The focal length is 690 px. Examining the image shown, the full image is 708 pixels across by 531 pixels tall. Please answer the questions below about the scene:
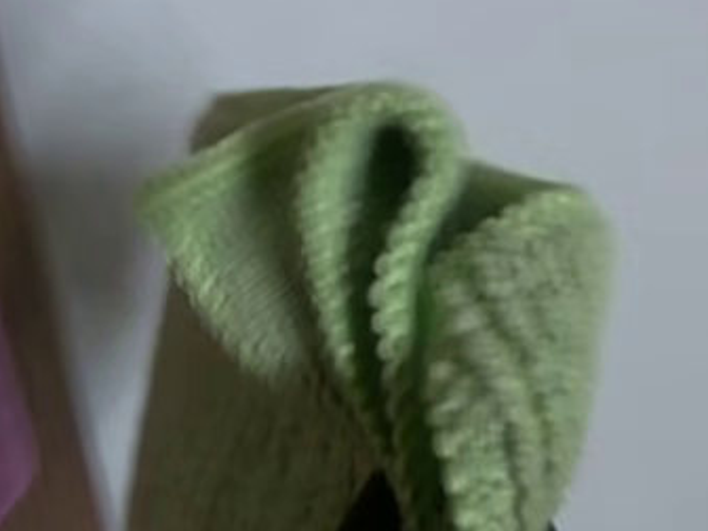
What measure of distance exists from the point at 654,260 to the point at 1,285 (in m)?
0.27

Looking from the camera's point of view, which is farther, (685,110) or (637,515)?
(637,515)

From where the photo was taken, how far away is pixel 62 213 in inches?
12.31

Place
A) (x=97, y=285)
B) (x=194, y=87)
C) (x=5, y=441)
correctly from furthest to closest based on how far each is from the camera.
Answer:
(x=97, y=285) > (x=194, y=87) > (x=5, y=441)

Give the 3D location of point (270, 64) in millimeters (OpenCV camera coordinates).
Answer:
(-34, -85, 292)

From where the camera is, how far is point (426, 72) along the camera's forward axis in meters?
0.28

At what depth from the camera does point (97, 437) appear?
1.110ft

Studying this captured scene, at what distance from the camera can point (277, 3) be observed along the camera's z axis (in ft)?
0.93

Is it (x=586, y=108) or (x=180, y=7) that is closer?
(x=586, y=108)

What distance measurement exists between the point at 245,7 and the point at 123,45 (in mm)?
55

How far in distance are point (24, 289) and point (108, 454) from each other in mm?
91

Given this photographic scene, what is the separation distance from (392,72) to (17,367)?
19.5cm

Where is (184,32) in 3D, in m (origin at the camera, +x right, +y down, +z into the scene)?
(-0.070, -0.098, 0.295)

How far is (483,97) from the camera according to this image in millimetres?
277

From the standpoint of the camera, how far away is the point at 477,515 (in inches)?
2.52

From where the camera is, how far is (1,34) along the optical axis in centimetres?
29.0

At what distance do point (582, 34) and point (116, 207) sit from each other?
0.21 meters

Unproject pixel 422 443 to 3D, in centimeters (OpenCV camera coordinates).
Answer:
(0.7, 1.8, 6.9)

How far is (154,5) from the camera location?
29.3 centimetres

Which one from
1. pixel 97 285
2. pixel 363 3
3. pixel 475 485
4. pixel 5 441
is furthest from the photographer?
pixel 97 285

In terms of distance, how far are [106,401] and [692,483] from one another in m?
0.28

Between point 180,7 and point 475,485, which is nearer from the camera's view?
point 475,485

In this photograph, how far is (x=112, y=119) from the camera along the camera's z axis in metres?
0.31
